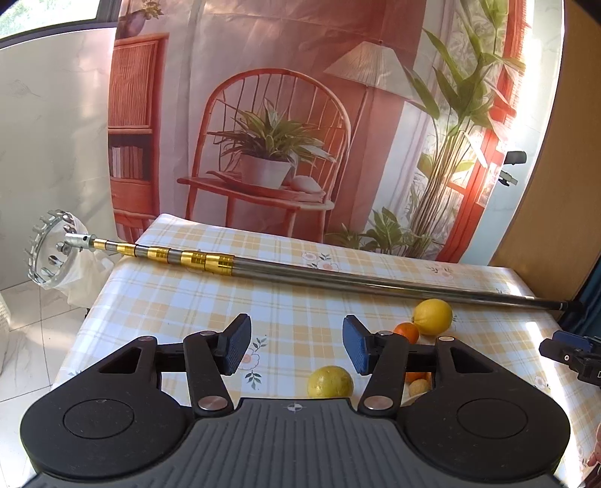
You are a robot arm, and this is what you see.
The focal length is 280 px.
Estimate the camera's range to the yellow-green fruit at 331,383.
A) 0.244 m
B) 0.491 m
A)
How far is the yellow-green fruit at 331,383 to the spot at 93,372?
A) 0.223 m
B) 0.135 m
A)
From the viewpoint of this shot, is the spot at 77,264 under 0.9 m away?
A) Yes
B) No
A)
